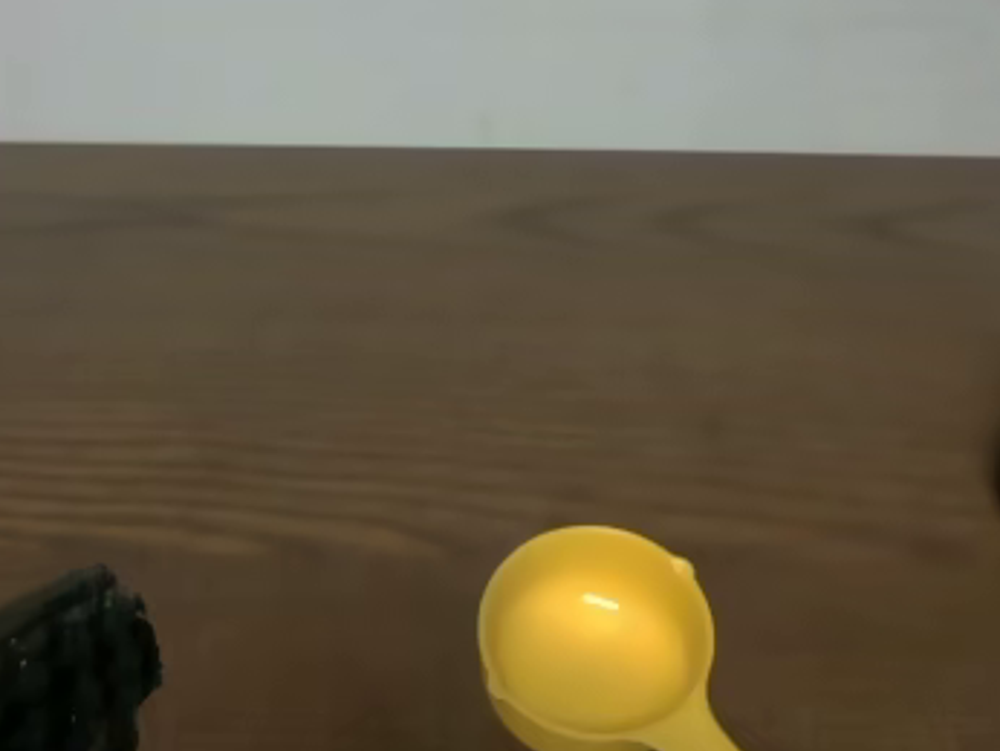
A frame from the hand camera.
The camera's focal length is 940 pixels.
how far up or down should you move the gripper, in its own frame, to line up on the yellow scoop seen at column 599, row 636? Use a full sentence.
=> Aligning the fingers with the yellow scoop seen at column 599, row 636, as seen in the wrist camera, takes a vertical move of 13.9 cm down.
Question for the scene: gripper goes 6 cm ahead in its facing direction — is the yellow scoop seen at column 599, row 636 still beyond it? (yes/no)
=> Yes
